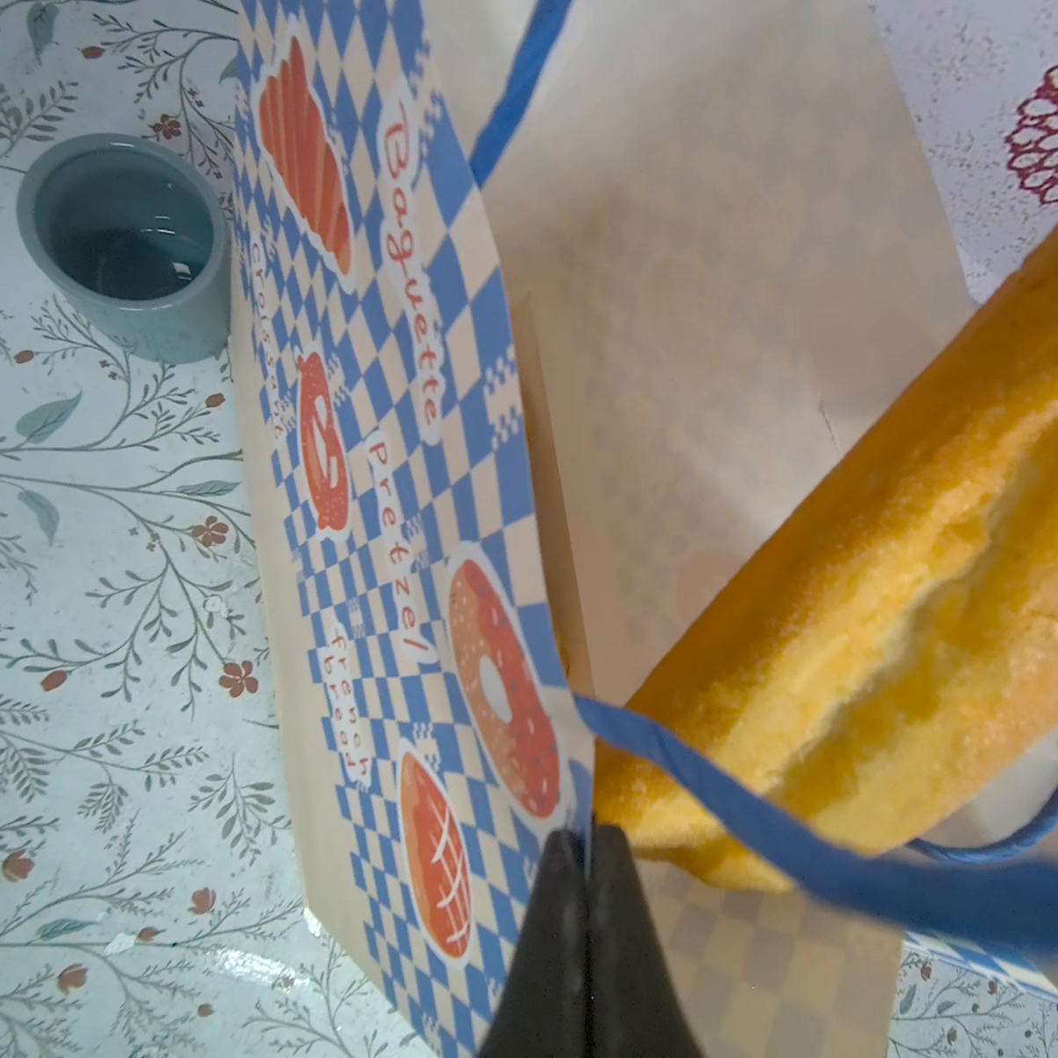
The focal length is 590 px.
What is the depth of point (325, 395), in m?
0.17
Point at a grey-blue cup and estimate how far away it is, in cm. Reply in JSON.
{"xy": [121, 214], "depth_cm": 29.9}
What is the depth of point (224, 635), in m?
0.33
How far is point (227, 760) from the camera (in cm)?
32.0
